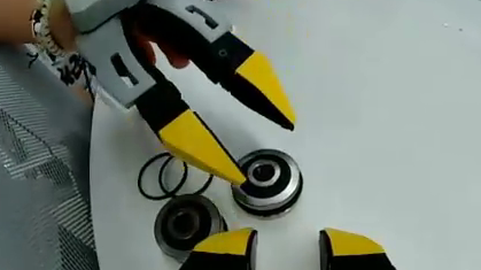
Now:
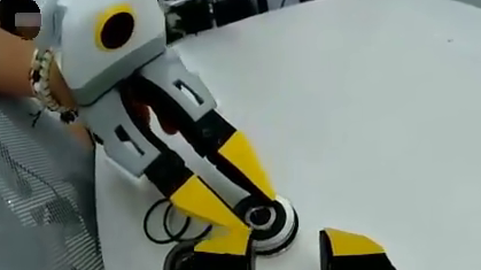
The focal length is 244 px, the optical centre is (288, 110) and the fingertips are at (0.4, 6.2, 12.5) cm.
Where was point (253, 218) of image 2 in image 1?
[256, 174]
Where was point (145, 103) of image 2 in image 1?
[150, 39]
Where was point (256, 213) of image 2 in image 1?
[260, 169]
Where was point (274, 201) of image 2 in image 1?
[281, 157]
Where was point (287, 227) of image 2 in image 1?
[291, 187]
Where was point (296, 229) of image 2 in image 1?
[300, 190]
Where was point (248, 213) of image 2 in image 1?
[251, 168]
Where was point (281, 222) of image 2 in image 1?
[285, 181]
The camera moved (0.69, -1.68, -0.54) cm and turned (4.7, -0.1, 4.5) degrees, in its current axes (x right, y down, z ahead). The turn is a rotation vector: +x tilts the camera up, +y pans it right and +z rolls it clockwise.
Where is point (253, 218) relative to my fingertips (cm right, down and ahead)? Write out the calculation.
Same point in image 1: (256, 174)
Lens distortion: too large to triangulate
Depth: about 14.0 cm
Right of the camera: about -2.2 cm
Down from the camera: about 6.7 cm
From the fingertips = (right, down, depth) - fingertips = (-2.2, 6.7, 14.0) - (0.4, 6.2, 12.5) = (-2.6, 0.5, 1.5) cm
Between the fingers? maybe
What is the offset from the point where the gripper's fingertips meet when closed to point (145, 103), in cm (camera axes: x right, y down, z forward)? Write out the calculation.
Same point in image 1: (150, 39)
Lens distortion: too large to triangulate
Depth: about 16.3 cm
Right of the camera: about -10.9 cm
Down from the camera: about -0.5 cm
From the fingertips = (right, down, depth) - fingertips = (-10.9, -0.5, 16.3) - (0.4, 6.2, 12.5) = (-11.3, -6.7, 3.8) cm
Between the fingers? no
